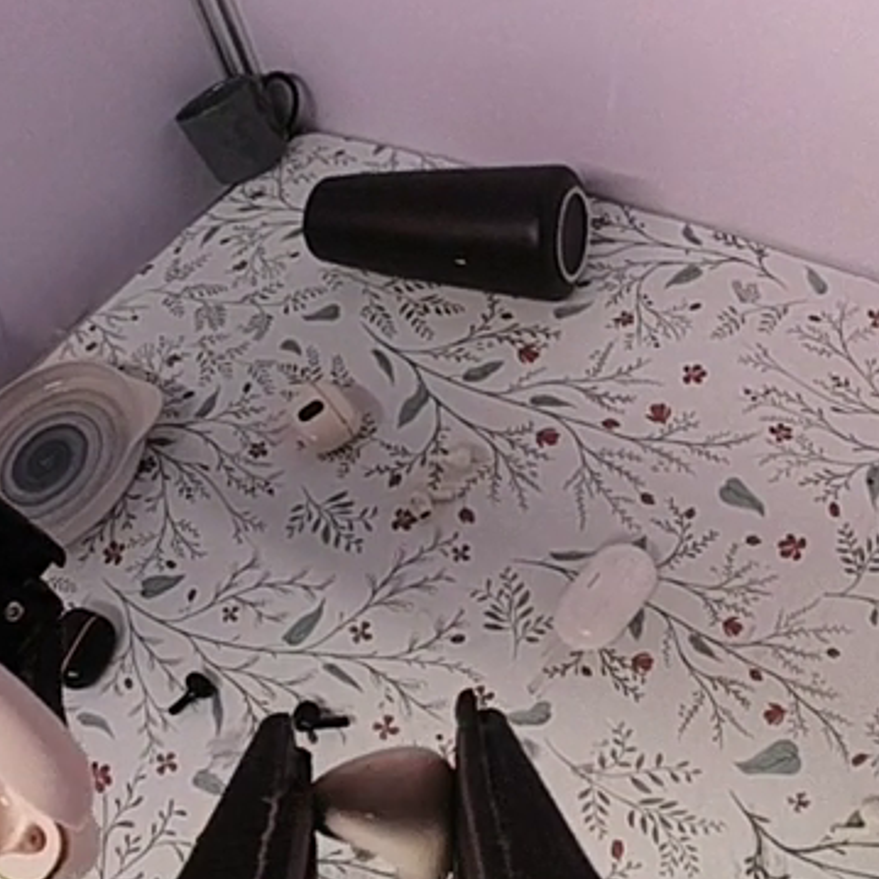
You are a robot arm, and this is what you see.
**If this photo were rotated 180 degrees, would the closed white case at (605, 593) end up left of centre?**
Yes

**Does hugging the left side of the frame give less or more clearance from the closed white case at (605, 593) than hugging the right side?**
More

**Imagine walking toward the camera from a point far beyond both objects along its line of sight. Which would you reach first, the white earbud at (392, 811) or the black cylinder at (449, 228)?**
The black cylinder

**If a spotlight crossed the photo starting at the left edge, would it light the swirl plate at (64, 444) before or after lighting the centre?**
Before

